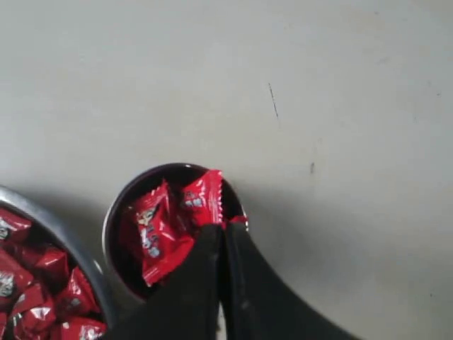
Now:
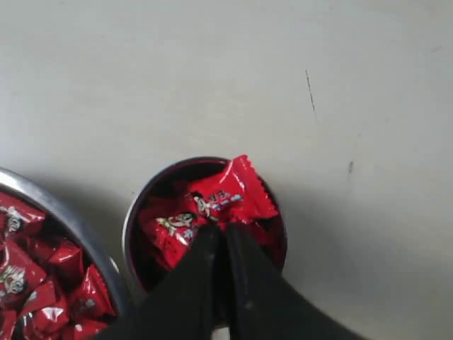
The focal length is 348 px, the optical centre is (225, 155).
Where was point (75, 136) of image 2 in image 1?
[56, 149]
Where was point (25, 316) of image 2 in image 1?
[14, 317]
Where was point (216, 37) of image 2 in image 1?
[187, 53]
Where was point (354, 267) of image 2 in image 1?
[317, 258]
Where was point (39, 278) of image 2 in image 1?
[27, 282]
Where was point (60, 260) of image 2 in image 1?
[46, 264]
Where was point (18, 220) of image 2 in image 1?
[6, 229]
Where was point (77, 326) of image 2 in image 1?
[64, 324]
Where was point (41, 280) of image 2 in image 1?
[29, 283]
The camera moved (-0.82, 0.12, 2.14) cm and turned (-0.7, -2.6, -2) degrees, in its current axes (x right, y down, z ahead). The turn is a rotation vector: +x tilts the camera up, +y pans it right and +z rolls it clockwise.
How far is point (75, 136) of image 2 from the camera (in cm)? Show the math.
Match in image 1: (56, 149)
Lens distortion: small
Corrected for the turn = (56, 149) rotated by (0.7, 2.6, 2) degrees = (75, 139)
Shift in y = 139 - 136 = 3 px, too small to triangulate
Depth ~ 22.2 cm
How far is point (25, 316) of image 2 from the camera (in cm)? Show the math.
Match in image 1: (14, 317)
Lens distortion: small
Corrected for the turn = (14, 317) rotated by (0.7, 2.6, 2) degrees = (31, 301)
Shift in y = 301 - 316 = -15 px
Pixels from centre = 301 - 155 = 146 px
Depth = (focal length * move down - pixels from centre * move ahead) / shift = (348 * 0.12 - 146 * 2.14) / (-15) = (41.76 - 312.44) / (-15) = -270.68 / (-15) = 18.0 cm
